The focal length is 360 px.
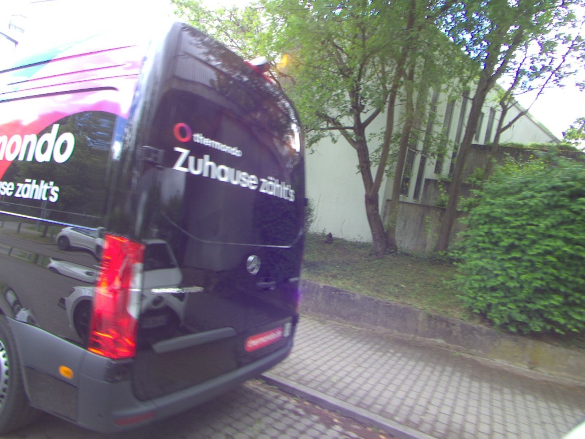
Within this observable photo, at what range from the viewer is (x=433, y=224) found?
1001 centimetres

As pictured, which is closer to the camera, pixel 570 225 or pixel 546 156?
pixel 570 225

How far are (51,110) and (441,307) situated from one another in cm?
576

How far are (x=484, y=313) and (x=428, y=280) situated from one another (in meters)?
1.49

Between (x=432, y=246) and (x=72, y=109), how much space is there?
8.74 m

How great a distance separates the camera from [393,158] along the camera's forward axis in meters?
10.5

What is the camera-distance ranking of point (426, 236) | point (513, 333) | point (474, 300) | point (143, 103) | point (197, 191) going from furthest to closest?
point (426, 236) > point (474, 300) > point (513, 333) > point (197, 191) > point (143, 103)

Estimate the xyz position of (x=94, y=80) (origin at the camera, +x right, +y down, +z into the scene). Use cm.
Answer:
(-114, -77, 206)

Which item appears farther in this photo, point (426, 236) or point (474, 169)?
point (474, 169)

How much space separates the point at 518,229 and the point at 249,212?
14.2ft

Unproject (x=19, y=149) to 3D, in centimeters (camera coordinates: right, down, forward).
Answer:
(-180, -45, 234)

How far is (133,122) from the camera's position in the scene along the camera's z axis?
1.81 metres

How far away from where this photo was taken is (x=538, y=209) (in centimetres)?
491

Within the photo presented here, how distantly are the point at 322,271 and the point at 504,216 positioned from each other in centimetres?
328

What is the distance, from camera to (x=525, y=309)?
5.05 metres

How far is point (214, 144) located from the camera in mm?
2089

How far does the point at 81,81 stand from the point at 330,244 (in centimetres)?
822

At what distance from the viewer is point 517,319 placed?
5.20 meters

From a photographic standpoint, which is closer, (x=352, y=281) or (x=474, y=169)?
(x=352, y=281)

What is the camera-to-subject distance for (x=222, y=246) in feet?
6.86

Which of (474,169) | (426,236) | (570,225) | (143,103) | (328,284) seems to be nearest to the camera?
(143,103)

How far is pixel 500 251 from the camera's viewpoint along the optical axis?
5.21 metres

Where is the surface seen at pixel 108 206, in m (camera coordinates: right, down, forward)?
(-0.94, -0.07, 1.81)
